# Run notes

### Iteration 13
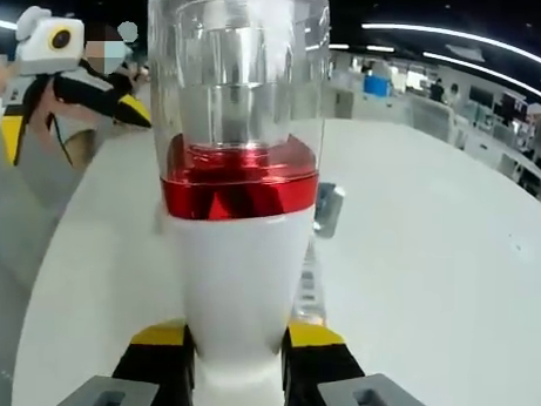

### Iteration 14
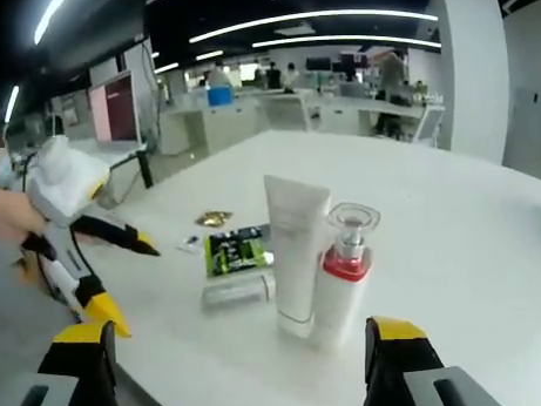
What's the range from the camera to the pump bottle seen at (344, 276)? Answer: approx. 18.6 cm
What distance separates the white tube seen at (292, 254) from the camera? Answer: approx. 21.5 cm
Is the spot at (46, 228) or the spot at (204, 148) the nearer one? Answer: the spot at (46, 228)
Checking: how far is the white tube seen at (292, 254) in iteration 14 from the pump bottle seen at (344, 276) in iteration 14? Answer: approx. 5.1 cm
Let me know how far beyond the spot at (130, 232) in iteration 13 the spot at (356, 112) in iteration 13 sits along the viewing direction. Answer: approx. 257.1 cm
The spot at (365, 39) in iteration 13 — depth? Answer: approx. 408.4 cm
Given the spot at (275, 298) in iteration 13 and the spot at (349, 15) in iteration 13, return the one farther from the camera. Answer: the spot at (349, 15) in iteration 13
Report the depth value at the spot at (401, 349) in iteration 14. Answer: approx. 7.0 cm
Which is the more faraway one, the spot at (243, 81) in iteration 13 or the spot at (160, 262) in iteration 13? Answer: the spot at (160, 262) in iteration 13
